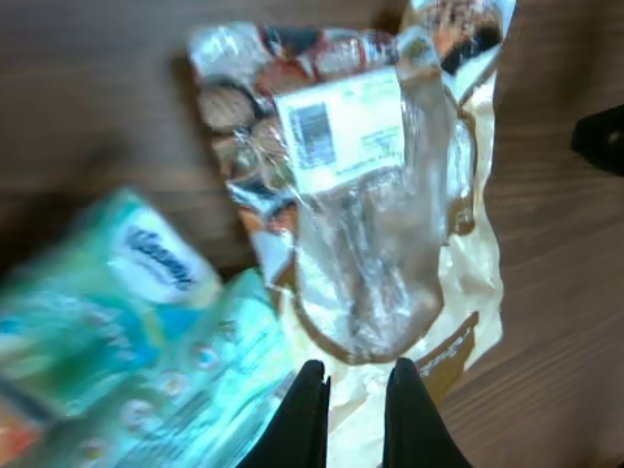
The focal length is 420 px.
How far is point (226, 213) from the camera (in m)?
0.18
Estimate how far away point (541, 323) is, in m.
0.32
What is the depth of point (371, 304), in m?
0.20
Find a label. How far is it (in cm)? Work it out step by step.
Pixel: (341, 116)
Edges: (333, 82), (358, 175)
Apparent size = √((358 - 333)² + (175 - 82)²) = 96 px
Actual size ≈ 3.9 cm
Depth = focal length × actual size / apparent size = 420 × 3.9 / 96 = 17.1 cm
